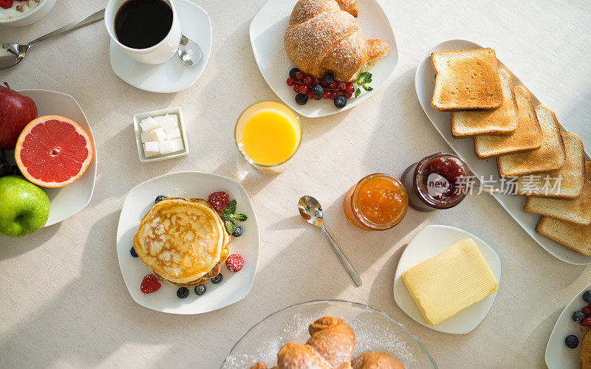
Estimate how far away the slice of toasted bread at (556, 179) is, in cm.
78.5
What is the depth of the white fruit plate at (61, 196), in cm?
76.4
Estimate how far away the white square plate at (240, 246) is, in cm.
75.4
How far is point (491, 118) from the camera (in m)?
0.785
